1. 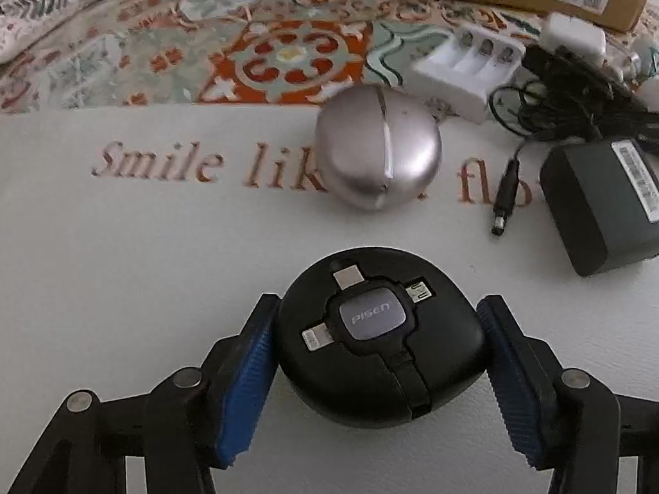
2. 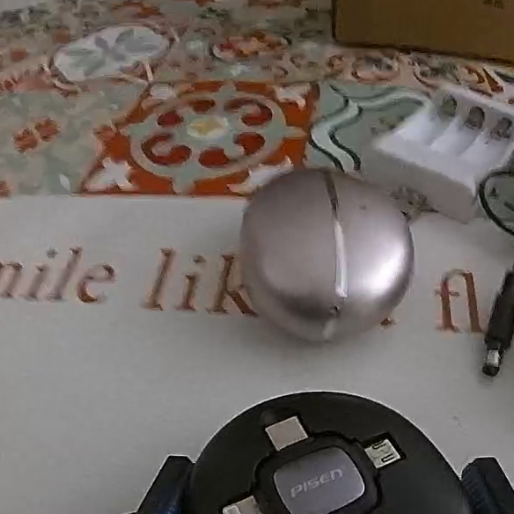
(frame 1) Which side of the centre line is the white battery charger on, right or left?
right

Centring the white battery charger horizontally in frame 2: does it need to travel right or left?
left

